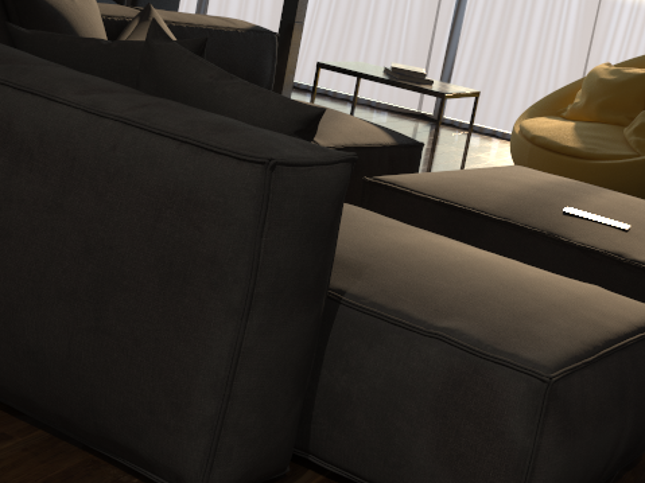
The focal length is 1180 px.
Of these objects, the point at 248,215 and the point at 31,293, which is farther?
the point at 31,293

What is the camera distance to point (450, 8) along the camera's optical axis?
8146 mm

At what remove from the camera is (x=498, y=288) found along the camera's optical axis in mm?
2540

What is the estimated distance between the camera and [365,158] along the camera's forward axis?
169 inches

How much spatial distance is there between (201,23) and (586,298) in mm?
2509

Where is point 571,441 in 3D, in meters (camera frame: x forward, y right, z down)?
(2.24, 0.47, 0.39)

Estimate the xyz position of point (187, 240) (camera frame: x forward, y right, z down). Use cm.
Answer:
(219, -24, 0)

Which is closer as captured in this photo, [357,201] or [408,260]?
[408,260]

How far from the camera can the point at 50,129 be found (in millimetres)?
2387

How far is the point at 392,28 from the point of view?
8267 millimetres

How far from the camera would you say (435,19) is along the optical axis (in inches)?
321

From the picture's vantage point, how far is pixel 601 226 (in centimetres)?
345

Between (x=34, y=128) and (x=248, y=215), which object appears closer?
(x=248, y=215)

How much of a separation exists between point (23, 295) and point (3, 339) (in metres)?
0.12

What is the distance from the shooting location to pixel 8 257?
242 cm

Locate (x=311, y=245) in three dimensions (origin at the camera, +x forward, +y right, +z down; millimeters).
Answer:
(2209, -18, 7)

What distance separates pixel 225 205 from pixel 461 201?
1.53 m

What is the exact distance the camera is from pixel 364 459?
94.2 inches

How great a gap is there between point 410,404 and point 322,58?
638cm

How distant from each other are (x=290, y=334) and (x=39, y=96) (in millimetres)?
694

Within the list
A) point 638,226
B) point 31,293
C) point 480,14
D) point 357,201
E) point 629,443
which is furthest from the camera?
point 480,14

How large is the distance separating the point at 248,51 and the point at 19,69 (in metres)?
2.39

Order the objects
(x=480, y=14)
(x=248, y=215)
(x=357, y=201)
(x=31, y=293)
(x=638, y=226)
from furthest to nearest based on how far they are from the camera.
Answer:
1. (x=480, y=14)
2. (x=357, y=201)
3. (x=638, y=226)
4. (x=31, y=293)
5. (x=248, y=215)
